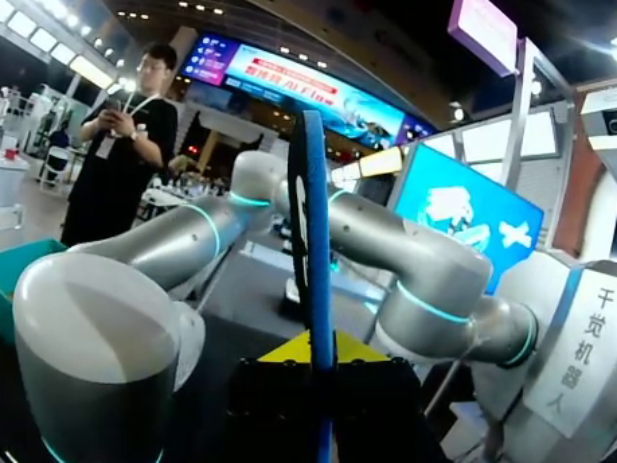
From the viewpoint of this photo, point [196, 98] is 6.4 m away.
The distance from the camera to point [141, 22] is 5.0 m.
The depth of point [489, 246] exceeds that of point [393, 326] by 1.1 m.
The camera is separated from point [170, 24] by 5.3 m.
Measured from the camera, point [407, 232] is 0.4 m away.
